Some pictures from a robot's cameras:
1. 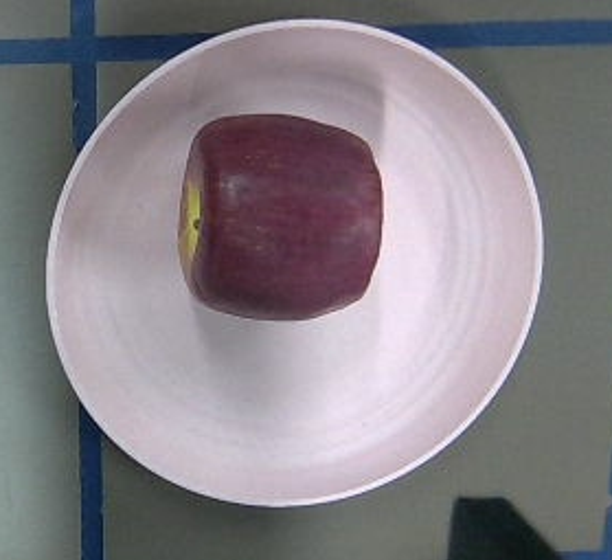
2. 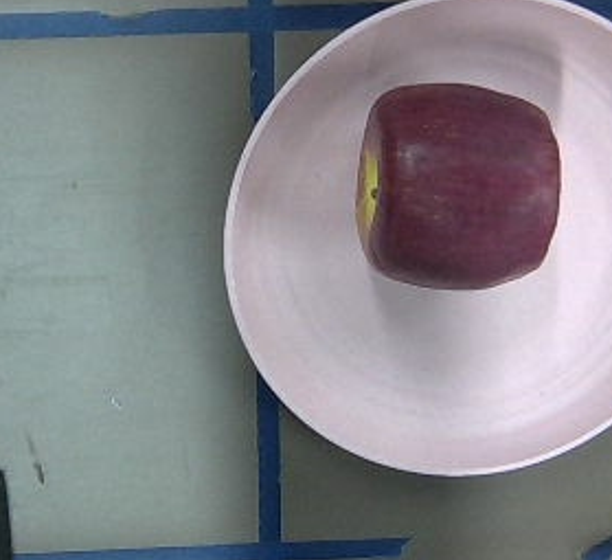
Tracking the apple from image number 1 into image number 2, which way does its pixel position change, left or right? Right.
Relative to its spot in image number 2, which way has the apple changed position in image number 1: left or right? Left.
